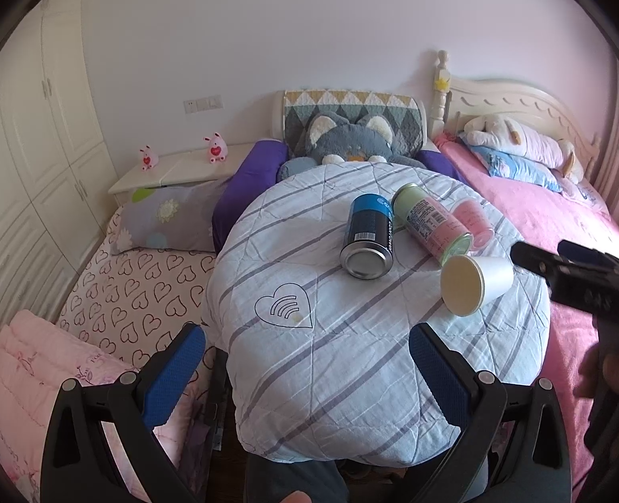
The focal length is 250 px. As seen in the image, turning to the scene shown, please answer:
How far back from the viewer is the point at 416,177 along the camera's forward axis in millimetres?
504

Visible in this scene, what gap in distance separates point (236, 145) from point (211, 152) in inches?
8.46

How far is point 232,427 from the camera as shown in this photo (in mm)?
711

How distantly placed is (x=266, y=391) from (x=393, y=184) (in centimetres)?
44.1

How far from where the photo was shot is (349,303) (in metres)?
0.285

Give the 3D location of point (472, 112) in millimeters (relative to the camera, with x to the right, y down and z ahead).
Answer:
(920, -782, 993)

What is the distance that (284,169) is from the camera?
92.9 centimetres

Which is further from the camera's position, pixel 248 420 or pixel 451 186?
pixel 451 186

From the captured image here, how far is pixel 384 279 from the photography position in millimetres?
310

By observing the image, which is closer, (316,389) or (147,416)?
(147,416)

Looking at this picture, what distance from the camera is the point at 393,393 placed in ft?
0.666

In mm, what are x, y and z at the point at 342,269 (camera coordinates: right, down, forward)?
(44, 23, 322)

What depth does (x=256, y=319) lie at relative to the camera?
10.70 inches

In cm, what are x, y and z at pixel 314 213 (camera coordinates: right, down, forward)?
(0.8, -6.5, 41.2)

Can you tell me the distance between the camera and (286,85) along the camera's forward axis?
1082 mm

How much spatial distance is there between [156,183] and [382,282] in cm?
128.5

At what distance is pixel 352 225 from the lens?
30.7 cm

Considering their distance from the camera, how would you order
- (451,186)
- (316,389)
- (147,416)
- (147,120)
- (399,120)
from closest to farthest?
(147,416) < (316,389) < (451,186) < (399,120) < (147,120)

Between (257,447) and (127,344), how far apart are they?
0.713 m

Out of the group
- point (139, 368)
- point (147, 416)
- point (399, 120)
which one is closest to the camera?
point (147, 416)

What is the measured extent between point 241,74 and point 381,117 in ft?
2.538

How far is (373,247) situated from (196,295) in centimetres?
73.7

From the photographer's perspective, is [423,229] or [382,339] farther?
[423,229]
